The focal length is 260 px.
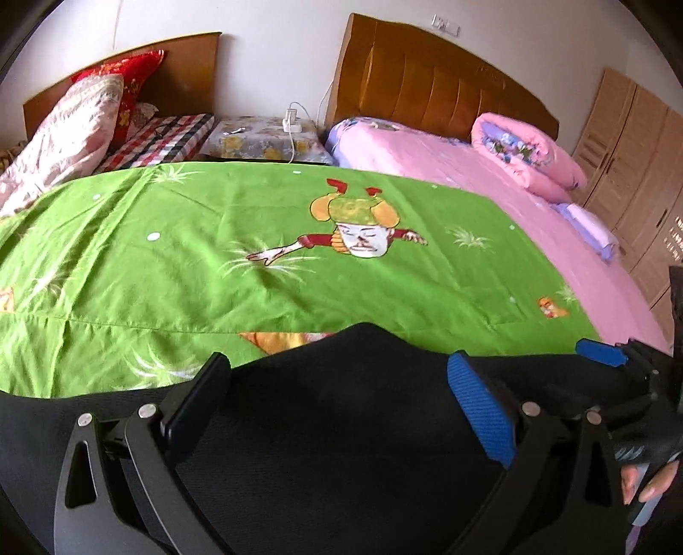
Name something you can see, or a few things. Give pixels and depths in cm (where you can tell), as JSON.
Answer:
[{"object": "pink sheet", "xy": [491, 188], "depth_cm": 78.2}, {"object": "brown headboard", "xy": [427, 73], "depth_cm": 97.1}, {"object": "wooden wardrobe", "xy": [632, 162]}, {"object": "rolled pink quilt", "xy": [525, 150], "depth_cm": 88.4}, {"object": "green cartoon-print sheet", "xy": [256, 239], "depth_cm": 20.7}, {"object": "charger", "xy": [293, 122], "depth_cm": 102.0}]

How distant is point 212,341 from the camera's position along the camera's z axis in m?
0.139

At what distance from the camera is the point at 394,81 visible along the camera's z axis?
3.259 ft

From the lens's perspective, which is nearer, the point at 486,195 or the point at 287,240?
the point at 287,240

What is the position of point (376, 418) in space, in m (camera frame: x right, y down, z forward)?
(0.017, 0.063, 0.109)

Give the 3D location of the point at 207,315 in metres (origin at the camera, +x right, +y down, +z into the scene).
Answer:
(-0.083, 0.022, 0.149)

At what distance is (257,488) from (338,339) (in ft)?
0.279

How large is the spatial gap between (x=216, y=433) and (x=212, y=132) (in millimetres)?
1191

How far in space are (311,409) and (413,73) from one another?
4.736 feet

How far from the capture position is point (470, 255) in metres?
0.262

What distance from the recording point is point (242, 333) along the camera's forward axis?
5.81 inches

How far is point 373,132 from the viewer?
0.880 metres

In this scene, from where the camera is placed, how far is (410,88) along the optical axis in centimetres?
102.1

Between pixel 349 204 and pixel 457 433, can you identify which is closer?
pixel 457 433

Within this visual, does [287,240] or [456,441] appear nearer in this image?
[456,441]

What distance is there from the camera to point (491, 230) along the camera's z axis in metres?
0.326

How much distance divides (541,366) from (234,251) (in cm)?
25.2

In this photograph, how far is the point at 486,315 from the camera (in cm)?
20.2
